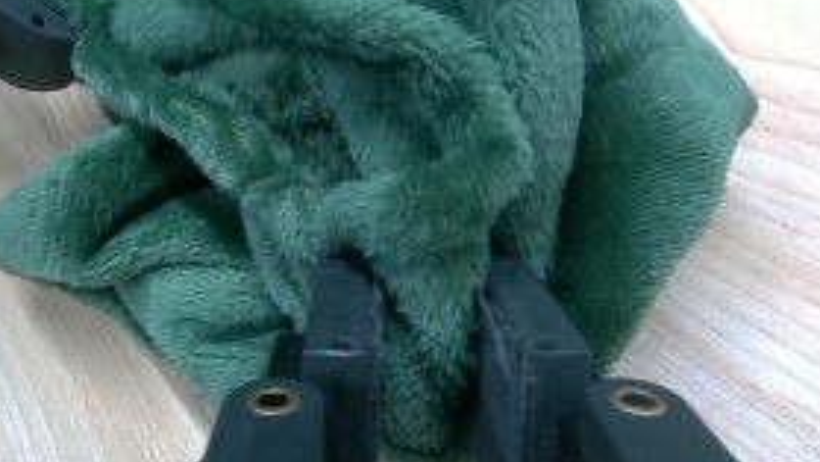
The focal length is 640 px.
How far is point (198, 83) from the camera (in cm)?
12.1
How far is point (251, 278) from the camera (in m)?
0.119
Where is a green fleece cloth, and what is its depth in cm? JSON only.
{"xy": [418, 86], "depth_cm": 8.5}
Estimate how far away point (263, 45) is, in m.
0.117
